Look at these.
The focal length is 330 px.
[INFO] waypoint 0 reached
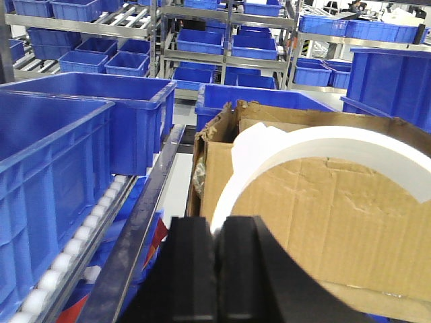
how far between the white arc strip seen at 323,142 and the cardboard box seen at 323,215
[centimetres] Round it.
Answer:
roughly 20 cm
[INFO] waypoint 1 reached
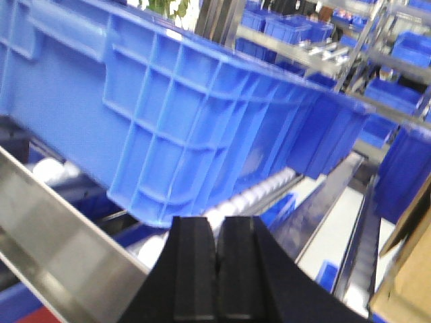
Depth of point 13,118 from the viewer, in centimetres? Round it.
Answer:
I'd estimate 39 cm.
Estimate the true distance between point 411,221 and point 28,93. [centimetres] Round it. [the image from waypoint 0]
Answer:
It's about 65 cm.
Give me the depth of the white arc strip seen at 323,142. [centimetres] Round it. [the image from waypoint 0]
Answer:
Close to 16 cm.
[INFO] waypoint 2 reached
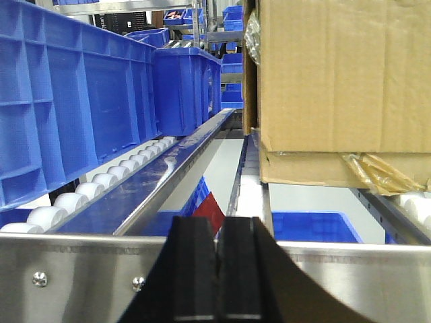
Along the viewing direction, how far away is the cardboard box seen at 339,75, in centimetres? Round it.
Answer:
Depth: 30 cm.
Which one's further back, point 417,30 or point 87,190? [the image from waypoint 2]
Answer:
I'd go with point 87,190.
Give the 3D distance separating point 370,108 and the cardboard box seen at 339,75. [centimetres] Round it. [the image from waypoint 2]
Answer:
I get 4 cm.
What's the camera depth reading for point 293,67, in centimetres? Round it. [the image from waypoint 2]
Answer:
It's 30 cm away.
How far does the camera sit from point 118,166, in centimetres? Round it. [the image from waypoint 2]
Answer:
The camera is 43 cm from point 118,166.
